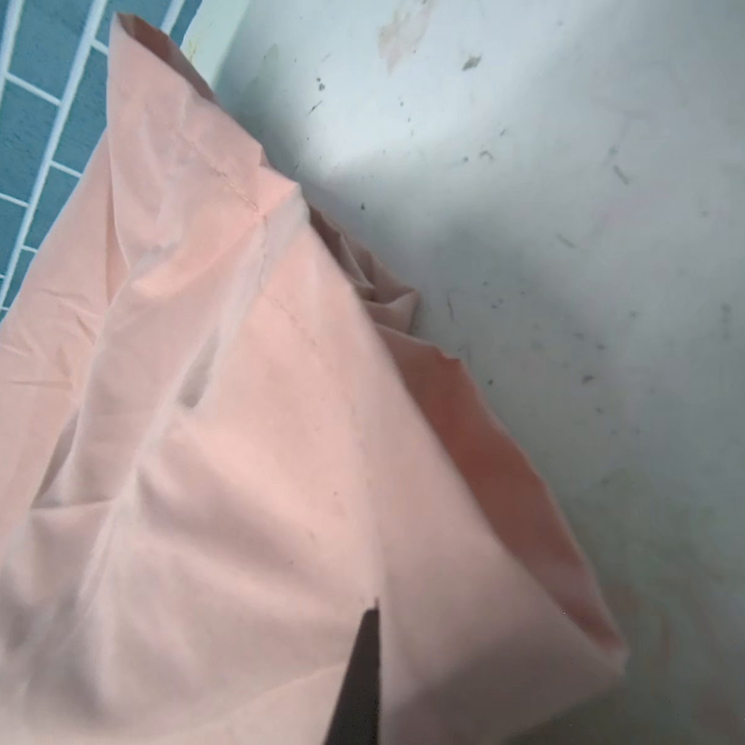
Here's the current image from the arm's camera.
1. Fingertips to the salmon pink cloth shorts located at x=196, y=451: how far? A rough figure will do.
79 mm from the fingertips.
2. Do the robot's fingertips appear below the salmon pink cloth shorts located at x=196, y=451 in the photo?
Yes.
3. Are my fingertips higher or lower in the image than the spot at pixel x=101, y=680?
In the image, the fingertips appear higher than the spot at pixel x=101, y=680.
